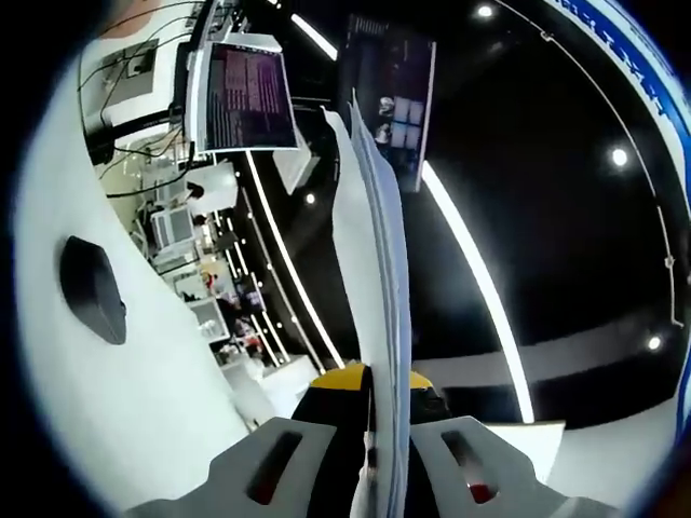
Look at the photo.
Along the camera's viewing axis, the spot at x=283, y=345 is 5703 millimeters out.
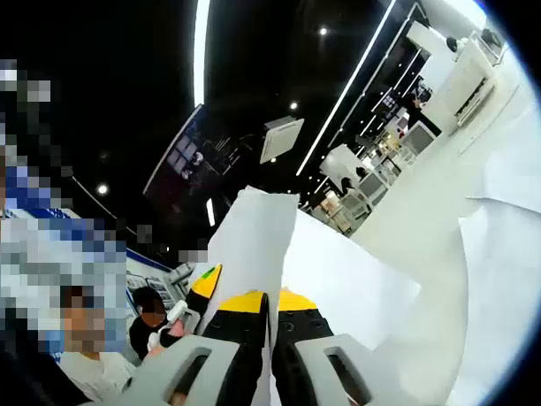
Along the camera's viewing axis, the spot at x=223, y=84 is 2084 millimeters out.
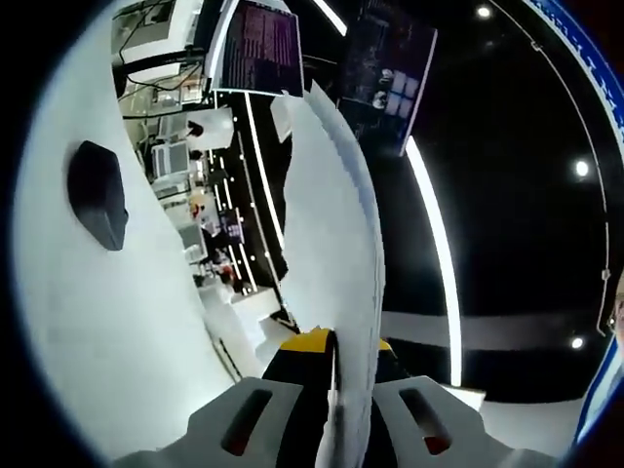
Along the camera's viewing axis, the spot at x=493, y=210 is 1506 millimeters out.
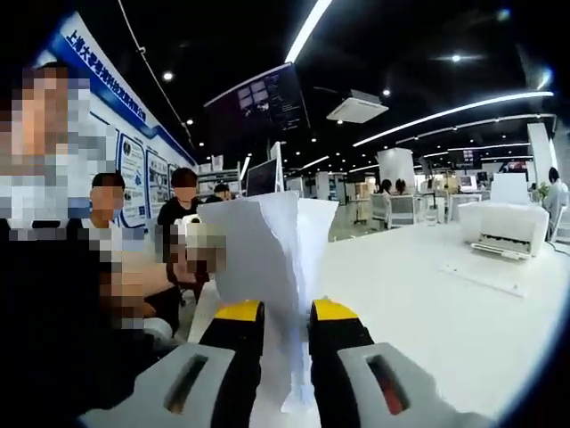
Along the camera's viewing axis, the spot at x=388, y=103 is 2699 millimeters out.
